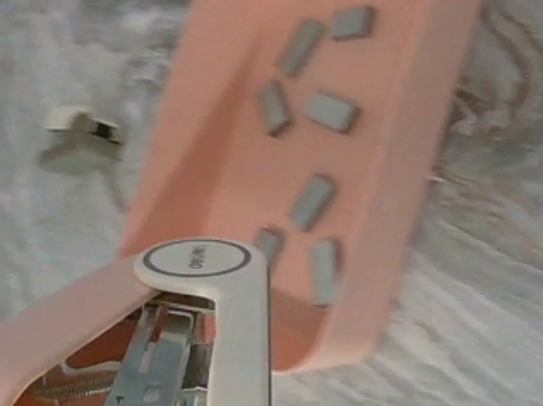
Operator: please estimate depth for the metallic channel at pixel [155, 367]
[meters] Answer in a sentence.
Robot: The z-distance from the camera to the metallic channel at pixel [155, 367] is 0.104 m.
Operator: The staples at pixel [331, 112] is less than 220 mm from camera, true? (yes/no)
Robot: No
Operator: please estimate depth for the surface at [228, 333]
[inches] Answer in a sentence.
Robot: The estimated depth of the surface at [228, 333] from the camera is 4.0 in.
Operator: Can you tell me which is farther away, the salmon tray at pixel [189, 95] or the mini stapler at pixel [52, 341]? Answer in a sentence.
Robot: Of the salmon tray at pixel [189, 95] and the mini stapler at pixel [52, 341], the more distant from the viewpoint is the salmon tray.
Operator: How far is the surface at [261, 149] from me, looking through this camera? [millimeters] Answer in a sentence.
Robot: The camera is separated from the surface at [261, 149] by 323 mm.
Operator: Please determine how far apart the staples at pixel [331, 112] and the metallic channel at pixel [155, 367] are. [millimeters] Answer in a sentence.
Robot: Taking depth into account, the staples at pixel [331, 112] and the metallic channel at pixel [155, 367] are 204 mm apart.
